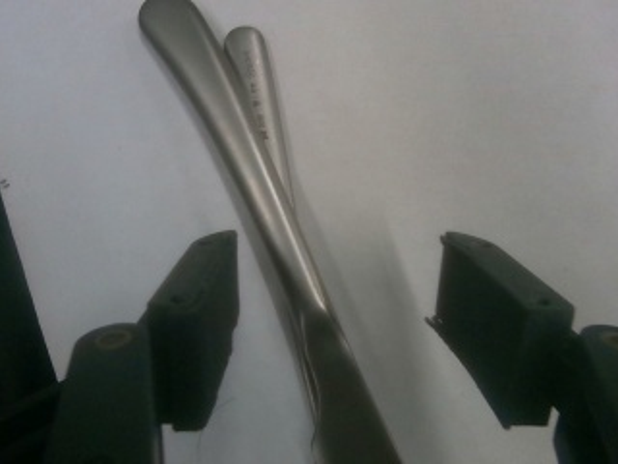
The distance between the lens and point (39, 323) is 12.2 cm.
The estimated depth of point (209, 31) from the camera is 13.1 cm.
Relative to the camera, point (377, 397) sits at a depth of 12.4 cm.
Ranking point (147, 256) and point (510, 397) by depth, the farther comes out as point (147, 256).
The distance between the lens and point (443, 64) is 13.5 cm.
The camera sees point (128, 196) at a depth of 12.7 cm.
